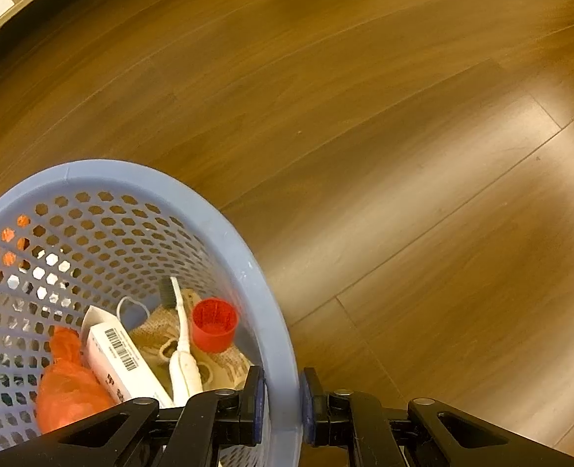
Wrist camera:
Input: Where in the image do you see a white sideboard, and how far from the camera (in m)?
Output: No white sideboard in view.
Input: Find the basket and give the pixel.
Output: x=112, y=171
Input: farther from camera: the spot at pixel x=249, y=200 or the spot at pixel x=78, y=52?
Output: The spot at pixel x=78, y=52.
